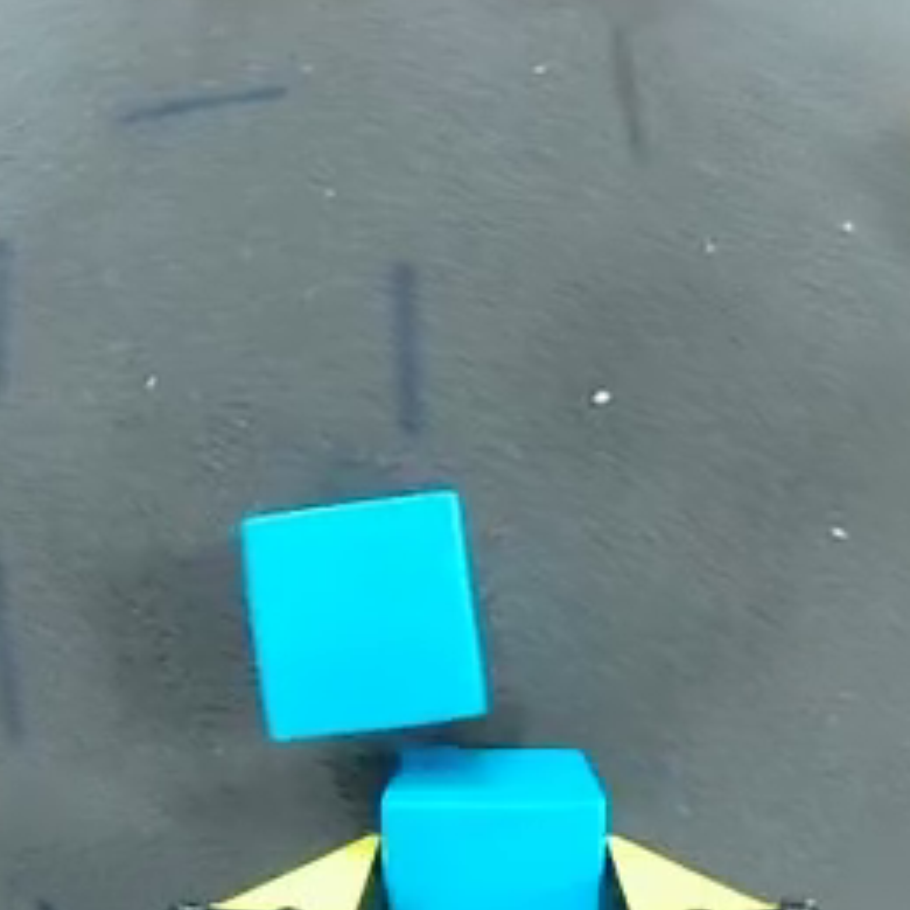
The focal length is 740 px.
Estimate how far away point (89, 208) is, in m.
0.12
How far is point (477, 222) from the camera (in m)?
0.12
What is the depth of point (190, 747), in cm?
12.2
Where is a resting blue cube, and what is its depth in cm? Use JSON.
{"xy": [362, 610], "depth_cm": 9.5}
